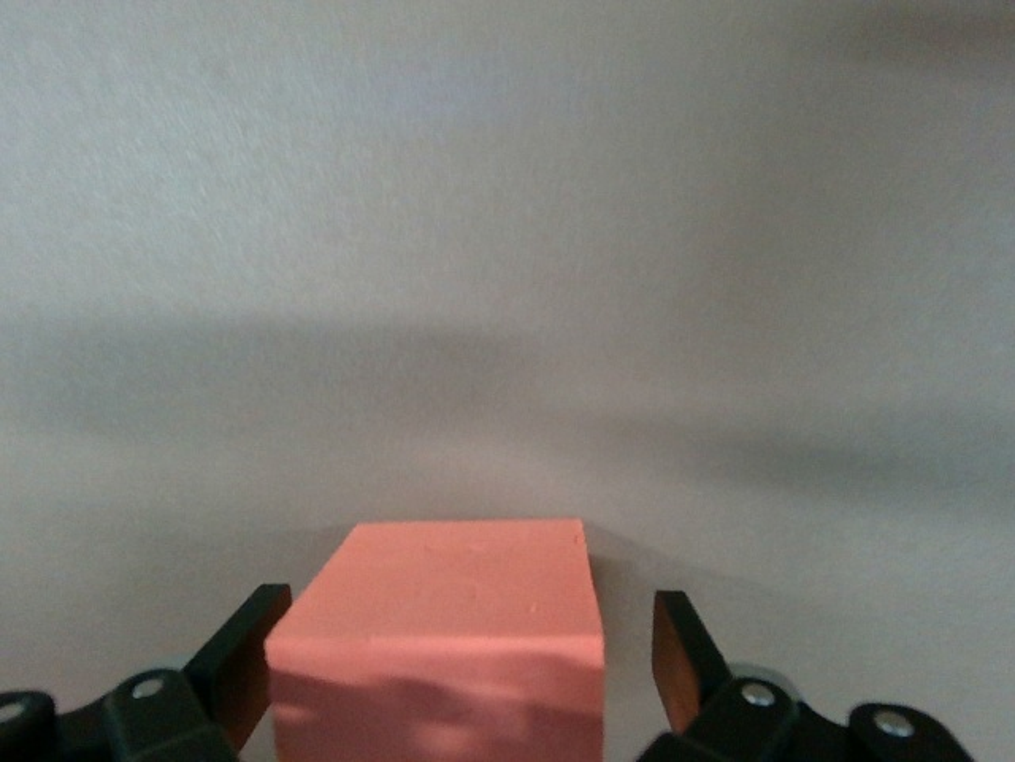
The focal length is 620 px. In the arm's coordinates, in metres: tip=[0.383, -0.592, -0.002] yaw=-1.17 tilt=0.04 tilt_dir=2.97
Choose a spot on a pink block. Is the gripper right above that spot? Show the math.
Pink block: pixel (441, 642)
Where the gripper would land: (474, 615)
Error right in the picture ≈ -0.001 m
Error up in the picture ≈ 0.024 m, after correcting for the viewing angle (in raw pixels, the point is below the landing spot)
Picture right, in the arm's axes = (cos(yaw), sin(yaw)) = (cos(-1.17), sin(-1.17)) = (0.390, -0.921)
Picture up, in the arm's axes = (-sin(yaw), cos(yaw)) = (0.921, 0.390)
Move = error right × picture right + error up × picture up = -0.001 × (0.390, -0.921) + 0.024 × (0.921, 0.390) = (0.022, 0.010) m
New position = tip + move = (0.383, -0.592) + (0.022, 0.010) = (0.405, -0.582) m
Length of the move = √(0.022² + 0.010²) = 0.024 m
Lined up (within 0.02 m)? 0.024 ≥ 0.02, so no
